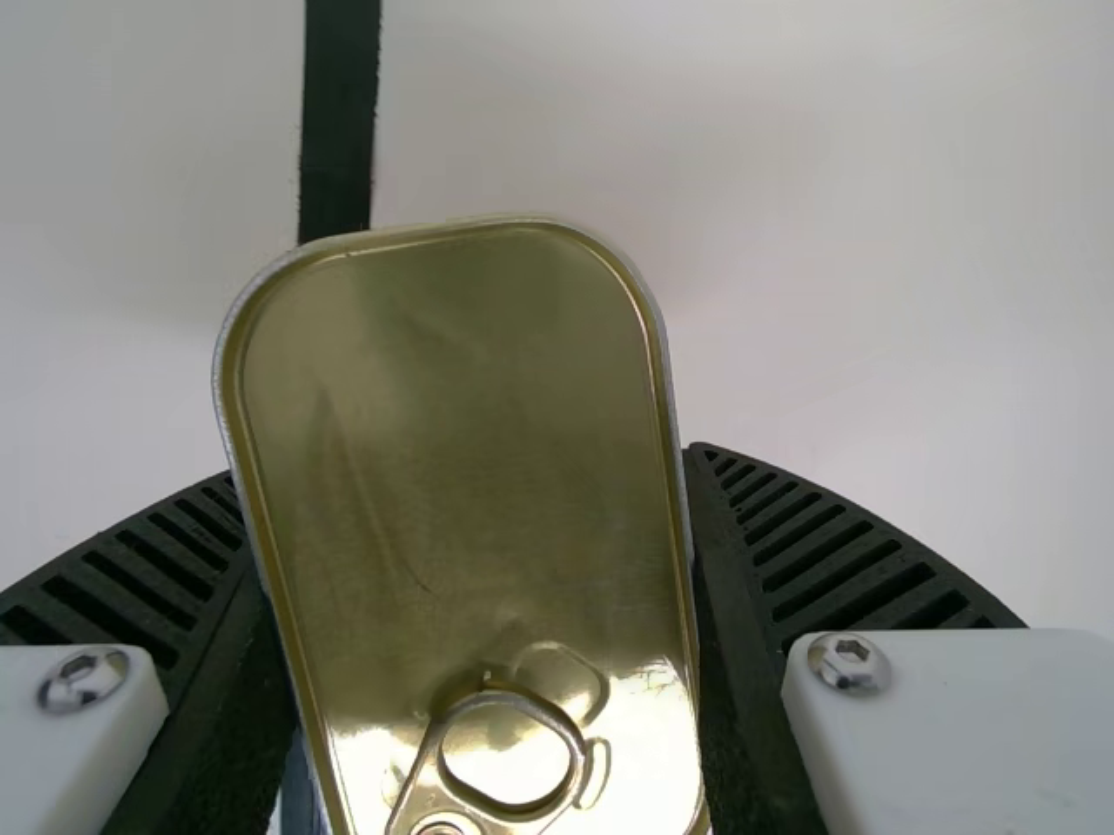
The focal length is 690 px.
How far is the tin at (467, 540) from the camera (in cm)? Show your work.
True span ≈ 5.5 cm
Edges: (256, 563), (687, 517)
Apparent span = √((687 − 256)² + (563 − 517)²) = 433 px
Distance from the camera = focal length × true span ÷ apparent span = 690 × 5.5 ÷ 433 = 8.8 cm
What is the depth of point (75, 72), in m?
0.168
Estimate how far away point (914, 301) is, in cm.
21.4
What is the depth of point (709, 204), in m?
0.200
